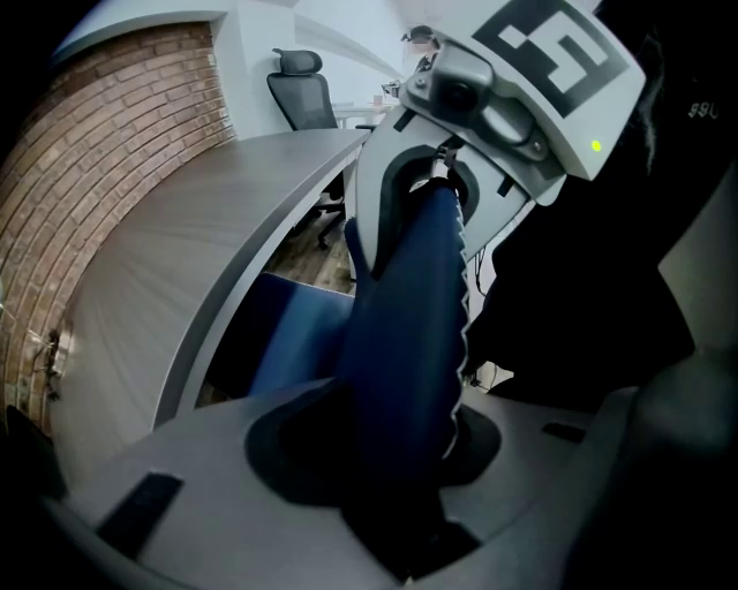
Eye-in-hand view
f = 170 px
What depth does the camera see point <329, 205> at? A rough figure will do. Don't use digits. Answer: One hundred eighteen centimetres
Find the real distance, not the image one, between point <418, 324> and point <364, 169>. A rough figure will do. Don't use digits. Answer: Nine centimetres
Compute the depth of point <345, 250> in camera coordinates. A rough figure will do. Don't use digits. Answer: One hundred twelve centimetres
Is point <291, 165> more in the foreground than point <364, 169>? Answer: Nope
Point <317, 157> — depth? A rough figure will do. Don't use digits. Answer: Twenty-seven centimetres
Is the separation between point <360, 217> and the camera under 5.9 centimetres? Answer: Nope
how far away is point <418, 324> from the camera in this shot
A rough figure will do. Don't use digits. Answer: Eight centimetres
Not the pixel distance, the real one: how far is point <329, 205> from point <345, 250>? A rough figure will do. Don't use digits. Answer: Forty centimetres
